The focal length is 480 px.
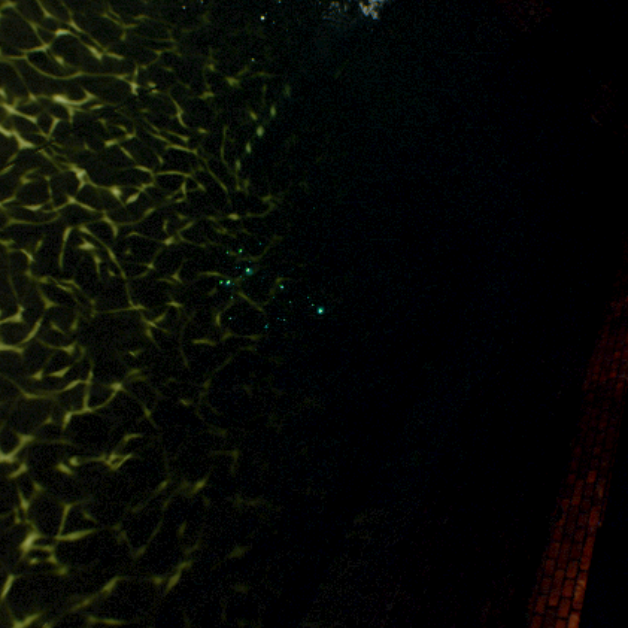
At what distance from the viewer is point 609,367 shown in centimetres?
579

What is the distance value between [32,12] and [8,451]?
23.1 ft

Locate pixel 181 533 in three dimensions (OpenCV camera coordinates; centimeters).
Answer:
(-187, 303, 634)

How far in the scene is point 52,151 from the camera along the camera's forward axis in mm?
7457

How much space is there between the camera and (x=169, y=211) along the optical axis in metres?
8.48

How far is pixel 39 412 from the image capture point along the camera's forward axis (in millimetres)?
6173

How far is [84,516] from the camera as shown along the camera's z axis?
592 centimetres

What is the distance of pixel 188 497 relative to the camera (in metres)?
6.59

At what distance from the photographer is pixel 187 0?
9.90m

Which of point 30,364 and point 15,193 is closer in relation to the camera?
point 30,364

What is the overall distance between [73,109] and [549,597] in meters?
9.16

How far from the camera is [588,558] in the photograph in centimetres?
416

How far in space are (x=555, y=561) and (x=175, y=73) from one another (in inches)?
388

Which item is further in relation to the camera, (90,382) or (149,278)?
(149,278)

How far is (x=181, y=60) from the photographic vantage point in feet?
31.4

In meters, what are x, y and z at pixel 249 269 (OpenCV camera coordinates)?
(-1.28, -0.84, 8.99)

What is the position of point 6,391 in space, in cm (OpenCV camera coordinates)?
(-421, 106, 604)

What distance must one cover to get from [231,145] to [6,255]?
4909mm

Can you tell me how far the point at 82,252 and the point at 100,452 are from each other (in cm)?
311

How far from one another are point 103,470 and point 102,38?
24.9 ft
